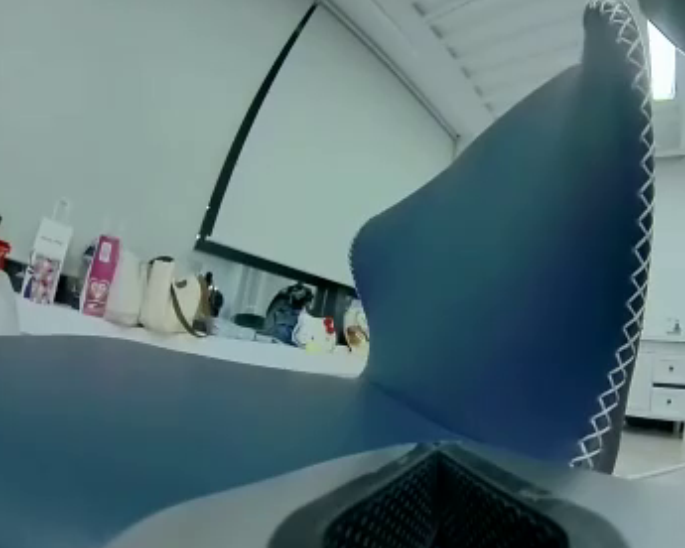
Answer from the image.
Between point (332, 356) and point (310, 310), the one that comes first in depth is point (332, 356).
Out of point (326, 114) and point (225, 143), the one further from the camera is point (326, 114).
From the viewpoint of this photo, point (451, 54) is 225 centimeters away.
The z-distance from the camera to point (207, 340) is 122 centimeters.
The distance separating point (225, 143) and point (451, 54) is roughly 211 centimeters.
